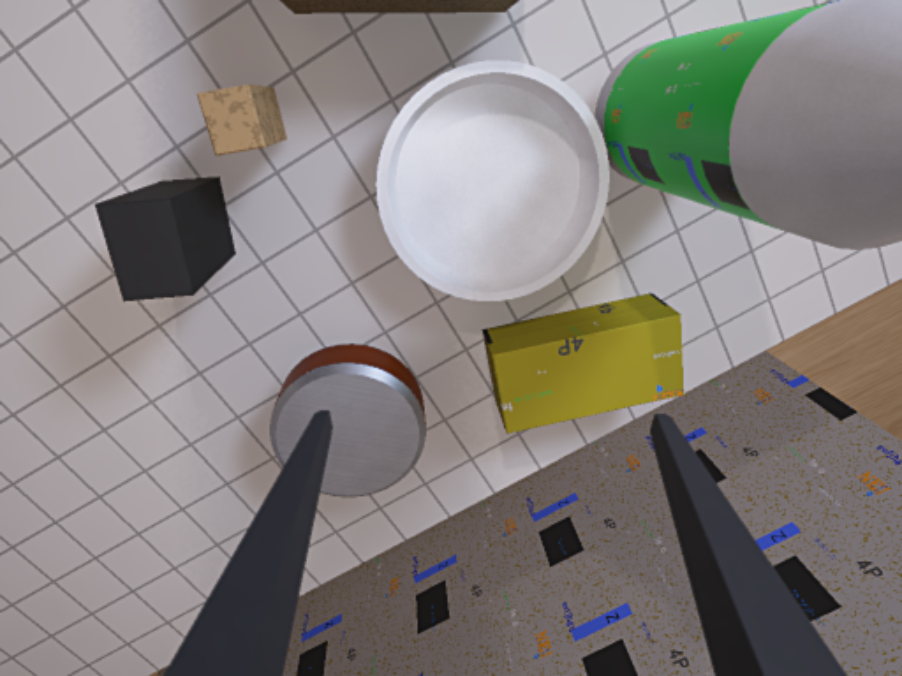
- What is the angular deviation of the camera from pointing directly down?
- 23 degrees
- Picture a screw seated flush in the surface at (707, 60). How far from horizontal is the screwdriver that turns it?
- 0 degrees
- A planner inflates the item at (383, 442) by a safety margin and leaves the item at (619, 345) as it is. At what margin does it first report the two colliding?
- 4.2 cm
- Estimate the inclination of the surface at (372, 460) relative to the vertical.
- 90 degrees
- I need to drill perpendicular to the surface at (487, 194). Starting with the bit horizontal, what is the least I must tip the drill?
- 90 degrees
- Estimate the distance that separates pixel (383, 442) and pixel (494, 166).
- 15.8 cm
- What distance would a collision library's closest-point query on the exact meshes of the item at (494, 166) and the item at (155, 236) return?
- 7.8 cm
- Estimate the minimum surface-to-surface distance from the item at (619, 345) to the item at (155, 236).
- 14.0 cm
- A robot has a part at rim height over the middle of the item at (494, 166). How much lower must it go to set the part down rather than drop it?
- 1.8 cm
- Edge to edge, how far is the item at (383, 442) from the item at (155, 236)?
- 6.7 cm
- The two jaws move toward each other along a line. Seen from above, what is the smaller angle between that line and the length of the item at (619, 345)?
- 11 degrees
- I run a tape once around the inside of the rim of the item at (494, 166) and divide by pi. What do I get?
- 10.5 cm
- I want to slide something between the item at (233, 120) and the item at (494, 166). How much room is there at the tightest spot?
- 4.6 cm
